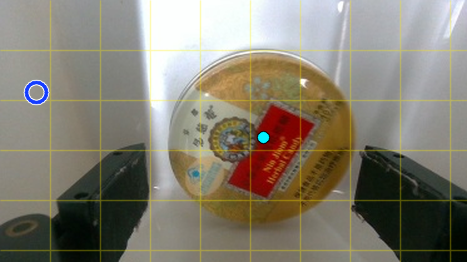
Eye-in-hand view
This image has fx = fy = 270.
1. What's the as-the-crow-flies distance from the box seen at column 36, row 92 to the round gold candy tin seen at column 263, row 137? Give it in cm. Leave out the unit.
10.3
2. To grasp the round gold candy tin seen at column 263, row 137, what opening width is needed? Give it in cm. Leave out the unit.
6.7
